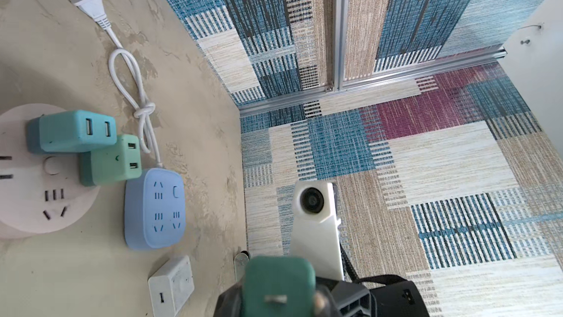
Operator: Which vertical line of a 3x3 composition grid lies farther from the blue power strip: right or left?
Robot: right
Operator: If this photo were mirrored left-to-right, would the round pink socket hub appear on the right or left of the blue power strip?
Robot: right
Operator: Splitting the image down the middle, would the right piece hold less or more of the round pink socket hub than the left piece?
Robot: less
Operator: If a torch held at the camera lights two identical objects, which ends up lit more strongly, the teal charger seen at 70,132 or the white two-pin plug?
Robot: the teal charger
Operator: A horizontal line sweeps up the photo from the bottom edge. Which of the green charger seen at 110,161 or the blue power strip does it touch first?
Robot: the blue power strip
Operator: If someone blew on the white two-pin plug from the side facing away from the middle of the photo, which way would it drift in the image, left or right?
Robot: right
